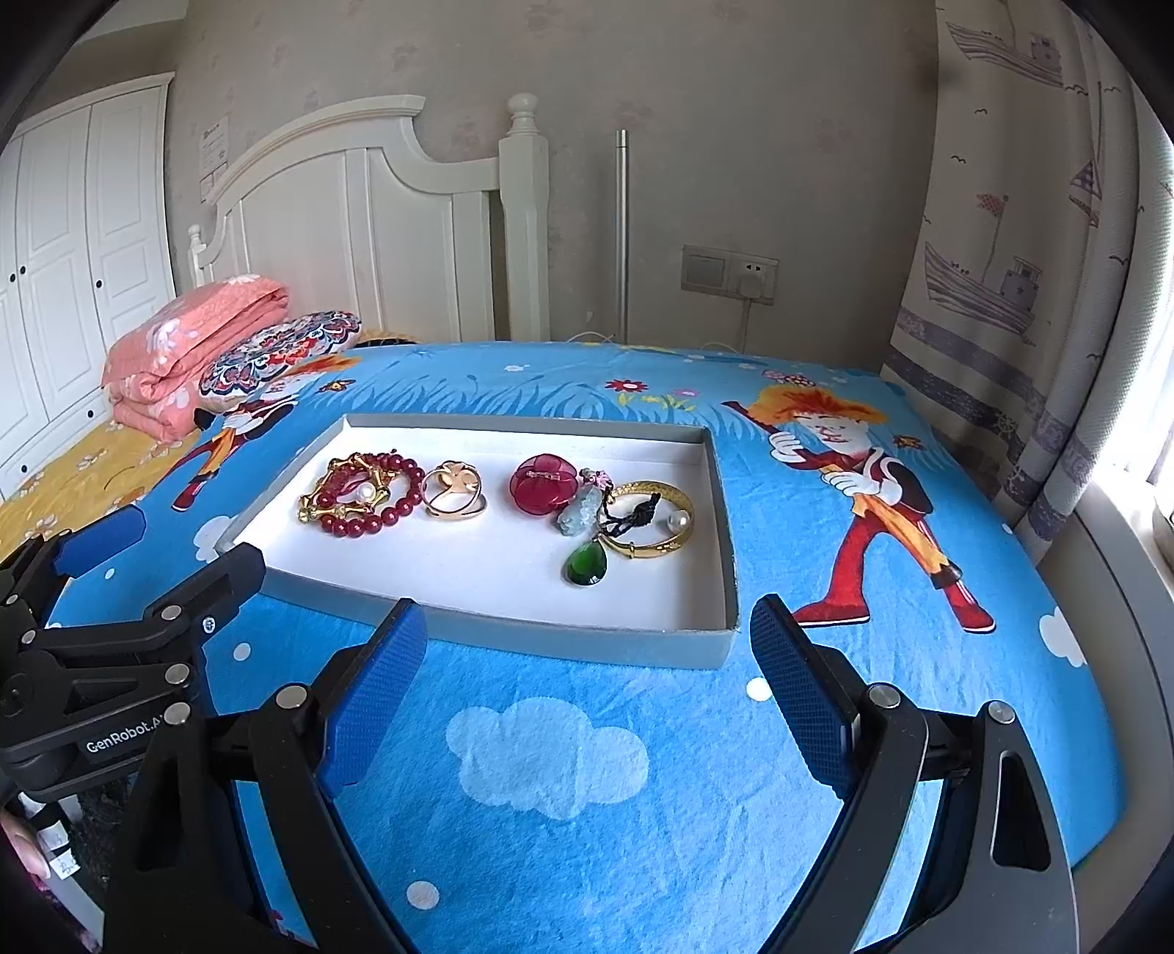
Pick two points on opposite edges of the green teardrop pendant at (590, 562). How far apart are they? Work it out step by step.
Physical span ≈ 2.4 cm
Edge pixels: (566, 577), (605, 554)
Apparent span = √((605 - 566)² + (577 - 554)²) = 45 px
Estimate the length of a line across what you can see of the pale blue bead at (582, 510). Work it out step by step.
Physical span ≈ 3.4 cm
Edge pixels: (564, 534), (600, 489)
Apparent span = √((600 - 564)² + (534 - 489)²) = 58 px
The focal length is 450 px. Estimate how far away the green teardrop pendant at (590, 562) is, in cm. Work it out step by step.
Depth = focal length × physical span / apparent span = 450 × 2.4 / 45 = 24.0 cm
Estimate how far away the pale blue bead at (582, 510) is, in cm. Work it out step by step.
Depth = focal length × physical span / apparent span = 450 × 3.4 / 58 = 26.4 cm
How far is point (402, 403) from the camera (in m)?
0.42
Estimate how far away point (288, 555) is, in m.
0.24
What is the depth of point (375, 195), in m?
0.79
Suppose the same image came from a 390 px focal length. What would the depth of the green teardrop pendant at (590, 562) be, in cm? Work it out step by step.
Depth = focal length × physical span / apparent span = 390 × 2.4 / 45 = 20.8 cm
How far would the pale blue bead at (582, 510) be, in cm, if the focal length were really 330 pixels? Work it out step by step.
Depth = focal length × physical span / apparent span = 330 × 3.4 / 58 = 19.3 cm
